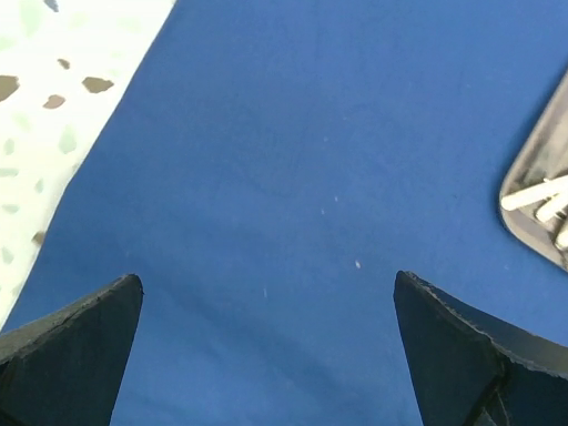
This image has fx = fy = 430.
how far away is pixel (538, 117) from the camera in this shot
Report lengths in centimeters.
31.8 cm
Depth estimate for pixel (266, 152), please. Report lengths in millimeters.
296 mm
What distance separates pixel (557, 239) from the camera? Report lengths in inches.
12.7 in
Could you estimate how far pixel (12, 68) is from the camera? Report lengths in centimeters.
27.5 cm
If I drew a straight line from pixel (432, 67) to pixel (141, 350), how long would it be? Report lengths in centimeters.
28.5 cm
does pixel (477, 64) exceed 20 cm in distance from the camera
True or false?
true
